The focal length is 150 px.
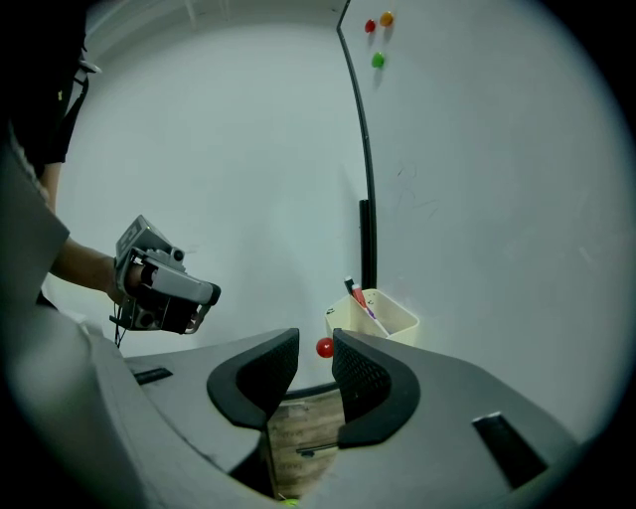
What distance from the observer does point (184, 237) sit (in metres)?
0.563

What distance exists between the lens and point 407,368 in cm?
5.0

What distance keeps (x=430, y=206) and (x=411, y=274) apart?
3.44 inches

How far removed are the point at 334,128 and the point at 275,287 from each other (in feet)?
2.753

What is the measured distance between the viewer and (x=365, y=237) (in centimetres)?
27.0

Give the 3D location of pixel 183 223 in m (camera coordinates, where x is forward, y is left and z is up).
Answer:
(0.553, 0.626, 0.142)

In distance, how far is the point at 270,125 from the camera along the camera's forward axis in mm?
566

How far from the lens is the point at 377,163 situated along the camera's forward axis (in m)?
0.215

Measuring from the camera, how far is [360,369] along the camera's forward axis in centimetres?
6.6

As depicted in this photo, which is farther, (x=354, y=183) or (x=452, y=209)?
(x=354, y=183)

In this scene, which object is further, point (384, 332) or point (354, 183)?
point (354, 183)

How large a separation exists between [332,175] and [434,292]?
668 mm

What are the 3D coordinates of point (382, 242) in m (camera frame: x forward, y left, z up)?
(0.236, -0.105, 0.019)

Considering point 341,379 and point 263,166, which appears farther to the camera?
point 263,166

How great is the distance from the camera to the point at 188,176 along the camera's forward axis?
20.67 inches

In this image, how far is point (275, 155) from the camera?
59.6 cm

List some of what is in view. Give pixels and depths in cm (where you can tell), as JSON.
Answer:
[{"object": "glossy white whiteboard", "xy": [478, 200]}, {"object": "small round red magnet", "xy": [325, 346], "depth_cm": 19.4}, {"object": "cream rectangular plastic holder", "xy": [399, 324], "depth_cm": 19.2}]

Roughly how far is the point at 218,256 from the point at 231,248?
77 mm
